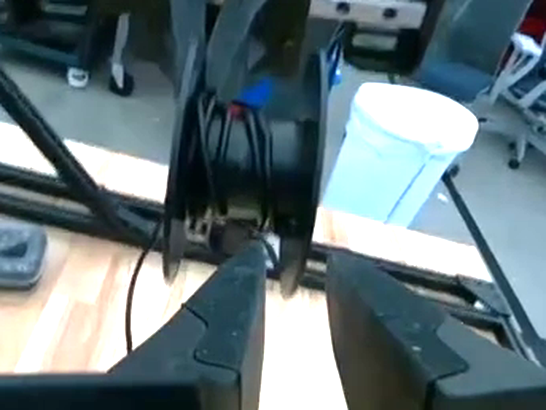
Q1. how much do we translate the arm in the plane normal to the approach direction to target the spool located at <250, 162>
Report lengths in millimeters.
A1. left: 10 mm / up: 6 mm

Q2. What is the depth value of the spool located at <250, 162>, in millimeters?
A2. 154 mm

